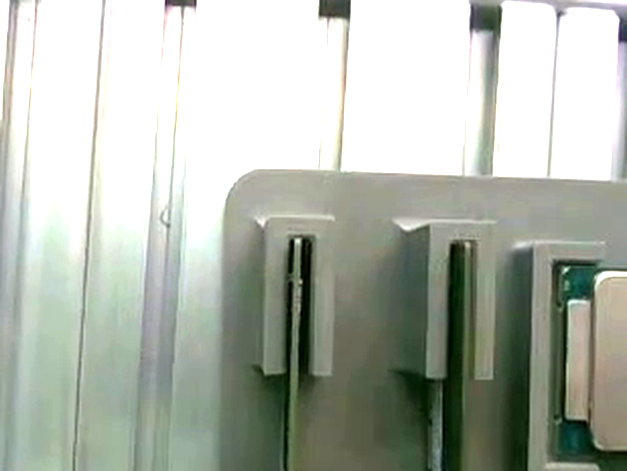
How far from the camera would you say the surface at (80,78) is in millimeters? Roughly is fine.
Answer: 205 millimetres
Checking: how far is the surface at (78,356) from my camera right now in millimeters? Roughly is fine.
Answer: 198 millimetres
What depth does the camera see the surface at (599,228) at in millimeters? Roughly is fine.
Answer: 211 millimetres
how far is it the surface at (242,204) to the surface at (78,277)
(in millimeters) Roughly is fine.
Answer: 46 millimetres
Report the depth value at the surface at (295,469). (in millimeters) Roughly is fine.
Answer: 189 millimetres
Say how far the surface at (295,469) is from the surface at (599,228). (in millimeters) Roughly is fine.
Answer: 98 millimetres
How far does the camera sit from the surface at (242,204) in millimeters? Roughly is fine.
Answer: 201 millimetres
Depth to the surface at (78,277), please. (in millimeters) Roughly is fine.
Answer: 200 millimetres
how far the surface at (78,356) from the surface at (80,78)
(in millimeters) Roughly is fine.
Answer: 71 millimetres
